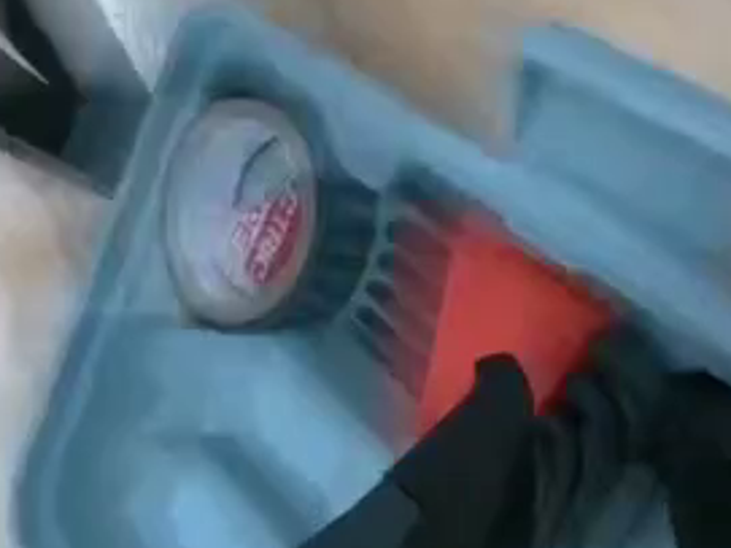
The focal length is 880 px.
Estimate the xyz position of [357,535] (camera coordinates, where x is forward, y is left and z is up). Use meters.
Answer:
(0.066, 0.000, -0.019)

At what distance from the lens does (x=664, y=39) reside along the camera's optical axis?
0.128 metres

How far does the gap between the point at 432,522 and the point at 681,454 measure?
3.8cm

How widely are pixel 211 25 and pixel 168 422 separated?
0.248 feet

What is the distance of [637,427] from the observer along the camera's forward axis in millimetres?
104

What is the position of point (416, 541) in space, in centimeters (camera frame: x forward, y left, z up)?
(6.4, -0.4, -1.9)

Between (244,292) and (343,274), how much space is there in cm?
1.9

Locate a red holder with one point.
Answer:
[511, 322]

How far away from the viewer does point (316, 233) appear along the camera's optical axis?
14.4 centimetres

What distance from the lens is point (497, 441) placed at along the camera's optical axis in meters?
0.081

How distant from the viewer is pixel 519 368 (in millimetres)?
101

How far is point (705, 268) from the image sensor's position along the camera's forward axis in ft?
0.336

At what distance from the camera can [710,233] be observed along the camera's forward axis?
0.335 feet

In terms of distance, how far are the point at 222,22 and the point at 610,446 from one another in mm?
104

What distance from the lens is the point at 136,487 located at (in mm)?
182
